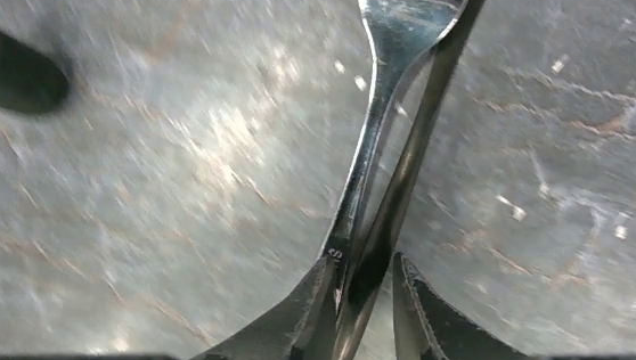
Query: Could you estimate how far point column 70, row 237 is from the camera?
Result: 16.9 cm or so.
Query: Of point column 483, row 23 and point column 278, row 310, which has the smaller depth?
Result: It looks like point column 278, row 310 is nearer.
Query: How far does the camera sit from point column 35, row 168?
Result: Around 16.6 cm.
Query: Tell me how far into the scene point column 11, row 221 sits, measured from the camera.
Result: The camera is 17.1 cm from point column 11, row 221.
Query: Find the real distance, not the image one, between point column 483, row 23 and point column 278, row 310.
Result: Approximately 9.4 cm.
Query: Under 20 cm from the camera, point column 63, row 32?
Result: Yep.
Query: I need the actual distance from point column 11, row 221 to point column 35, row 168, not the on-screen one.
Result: I get 2.1 cm.
